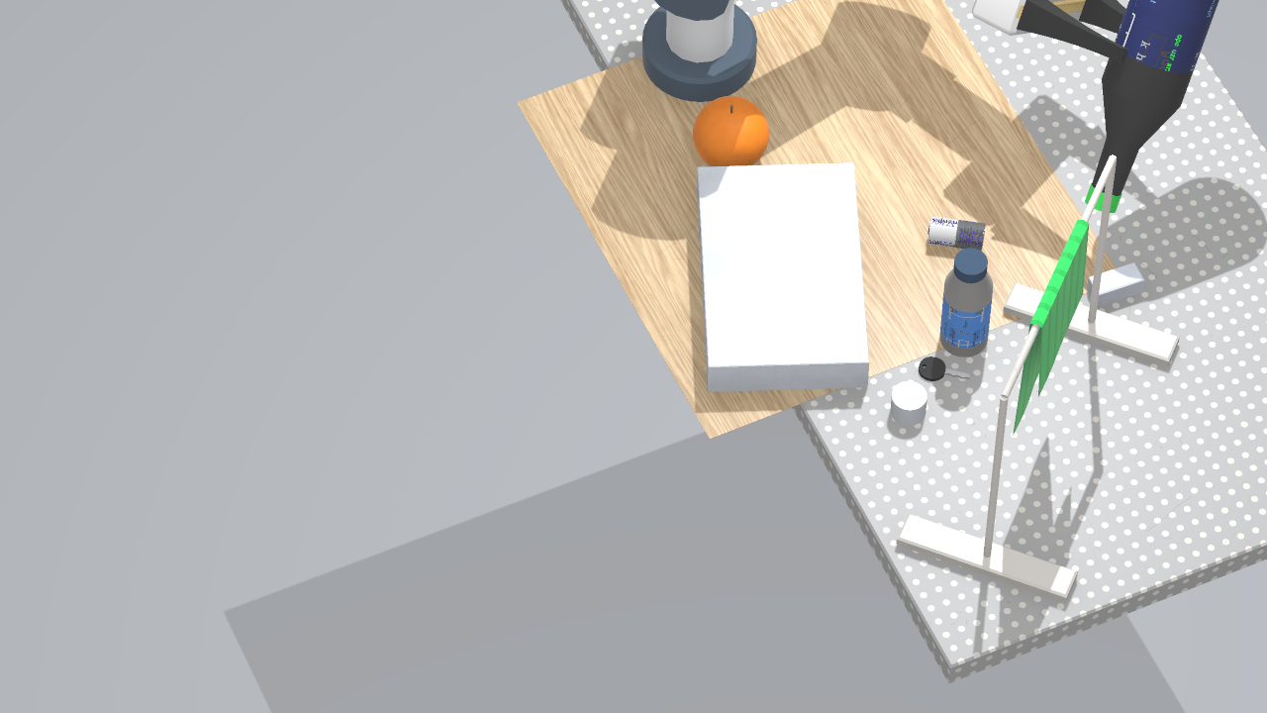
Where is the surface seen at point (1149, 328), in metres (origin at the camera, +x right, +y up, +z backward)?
(0.471, 0.026, -4.640)

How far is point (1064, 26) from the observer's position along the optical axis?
4580 millimetres

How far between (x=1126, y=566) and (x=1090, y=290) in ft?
0.975

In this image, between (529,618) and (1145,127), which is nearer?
(1145,127)

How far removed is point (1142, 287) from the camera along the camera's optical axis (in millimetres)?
4670

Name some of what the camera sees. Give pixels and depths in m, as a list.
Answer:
- bottle (1148, 78): 4.563 m
- box (782, 277): 4.637 m

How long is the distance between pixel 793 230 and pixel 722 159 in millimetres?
105

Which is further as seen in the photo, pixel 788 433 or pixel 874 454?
pixel 788 433

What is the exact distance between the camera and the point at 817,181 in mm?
4700

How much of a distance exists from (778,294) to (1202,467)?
41.4cm

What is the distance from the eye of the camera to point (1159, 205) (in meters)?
4.736

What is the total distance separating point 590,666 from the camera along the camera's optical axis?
555.2 centimetres

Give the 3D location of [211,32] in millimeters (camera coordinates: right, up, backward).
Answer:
(-504, 387, -6061)

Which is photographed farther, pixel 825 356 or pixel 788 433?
pixel 788 433

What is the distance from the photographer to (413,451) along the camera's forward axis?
225.01 inches

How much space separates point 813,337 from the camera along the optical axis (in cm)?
459.9

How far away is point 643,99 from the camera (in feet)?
15.768

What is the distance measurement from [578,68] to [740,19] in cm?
122.4
